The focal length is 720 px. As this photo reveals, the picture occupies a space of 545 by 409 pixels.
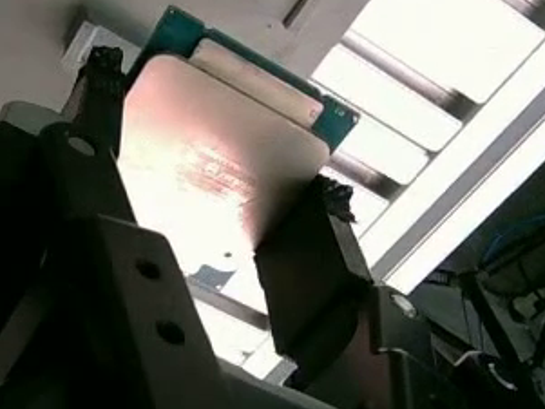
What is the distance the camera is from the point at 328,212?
14.6cm

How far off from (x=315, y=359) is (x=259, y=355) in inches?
7.91

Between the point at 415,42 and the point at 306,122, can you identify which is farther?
the point at 415,42

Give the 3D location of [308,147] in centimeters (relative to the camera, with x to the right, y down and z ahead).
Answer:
(0.7, -1.2, 14.9)

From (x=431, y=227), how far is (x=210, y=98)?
0.17m

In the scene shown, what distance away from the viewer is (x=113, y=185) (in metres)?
0.10

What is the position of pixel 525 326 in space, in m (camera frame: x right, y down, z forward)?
(0.462, 0.226, 1.420)

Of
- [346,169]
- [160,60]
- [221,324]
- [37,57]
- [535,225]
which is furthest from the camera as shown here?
[535,225]

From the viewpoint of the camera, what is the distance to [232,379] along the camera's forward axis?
86 millimetres

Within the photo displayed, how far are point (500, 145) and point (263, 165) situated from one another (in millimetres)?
154

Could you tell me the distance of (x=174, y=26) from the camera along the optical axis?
13.1 cm

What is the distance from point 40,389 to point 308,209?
0.288 ft

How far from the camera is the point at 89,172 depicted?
103mm

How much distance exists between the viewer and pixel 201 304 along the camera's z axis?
1.000 feet

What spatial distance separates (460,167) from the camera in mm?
283

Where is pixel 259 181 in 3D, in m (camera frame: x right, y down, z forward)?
(-0.003, -0.005, 0.154)

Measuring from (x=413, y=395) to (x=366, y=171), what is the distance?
0.19 meters

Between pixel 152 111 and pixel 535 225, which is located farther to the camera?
pixel 535 225

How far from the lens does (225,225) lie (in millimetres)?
159

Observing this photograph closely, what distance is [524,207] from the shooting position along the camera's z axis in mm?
1372

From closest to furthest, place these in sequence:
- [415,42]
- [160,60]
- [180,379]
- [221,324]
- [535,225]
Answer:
[180,379]
[160,60]
[415,42]
[221,324]
[535,225]

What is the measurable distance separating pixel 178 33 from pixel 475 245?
52.15 inches

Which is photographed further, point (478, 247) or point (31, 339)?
point (478, 247)
